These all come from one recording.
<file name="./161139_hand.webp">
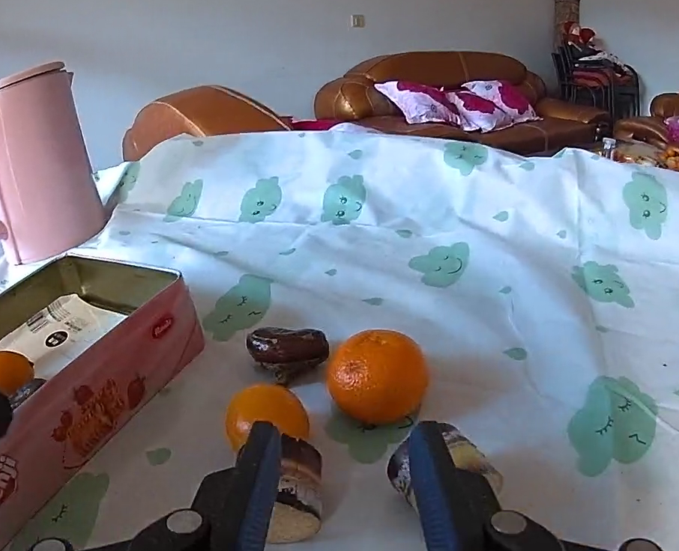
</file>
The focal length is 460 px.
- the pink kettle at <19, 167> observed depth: 16 inches
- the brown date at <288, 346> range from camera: 9 inches
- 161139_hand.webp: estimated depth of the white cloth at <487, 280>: 12 inches
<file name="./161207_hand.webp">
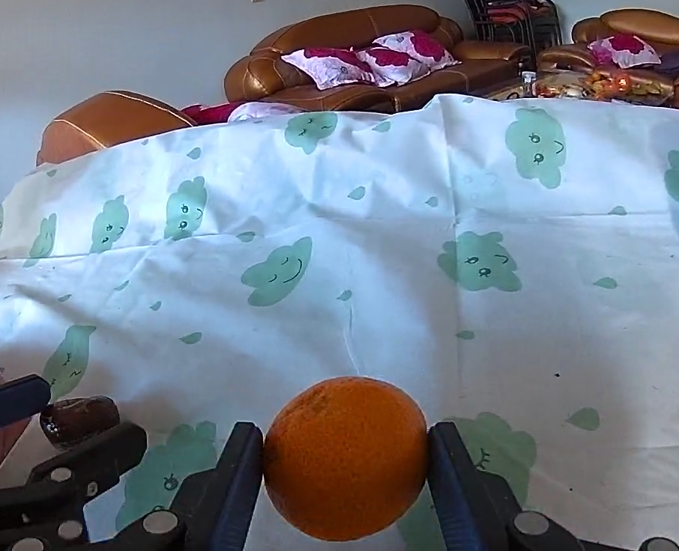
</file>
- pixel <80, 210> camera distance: 16 inches
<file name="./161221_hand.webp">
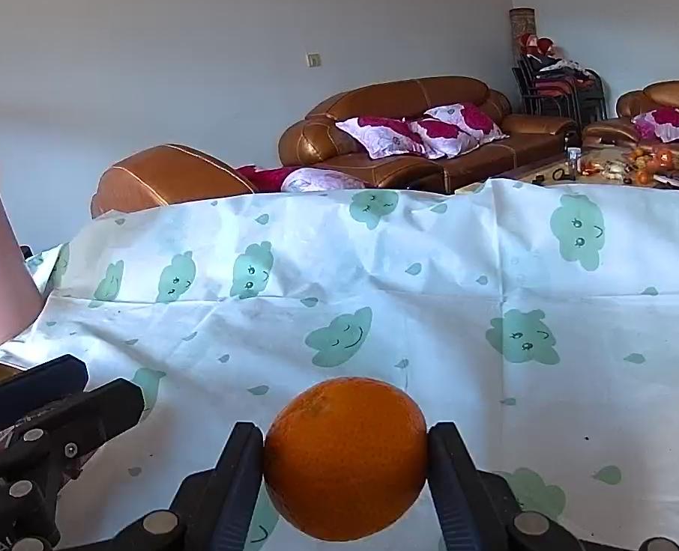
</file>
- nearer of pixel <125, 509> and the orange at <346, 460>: The orange at <346, 460>
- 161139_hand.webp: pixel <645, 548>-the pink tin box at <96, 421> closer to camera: Pixel <645, 548>
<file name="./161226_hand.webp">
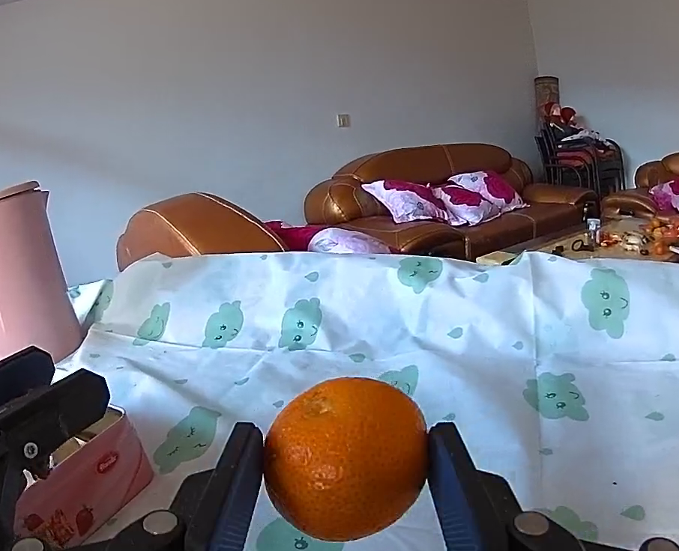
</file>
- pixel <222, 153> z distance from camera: 103 inches
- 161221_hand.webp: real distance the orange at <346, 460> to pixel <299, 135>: 107 inches
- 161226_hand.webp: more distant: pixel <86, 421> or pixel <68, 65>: Pixel <68, 65>
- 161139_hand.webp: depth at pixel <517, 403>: 8 inches
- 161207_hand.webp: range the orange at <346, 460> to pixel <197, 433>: 4 inches
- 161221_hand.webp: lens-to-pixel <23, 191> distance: 78 inches
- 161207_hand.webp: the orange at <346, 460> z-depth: 4 inches
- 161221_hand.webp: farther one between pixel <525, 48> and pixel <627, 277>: Pixel <525, 48>
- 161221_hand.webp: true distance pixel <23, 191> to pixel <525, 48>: 162 inches
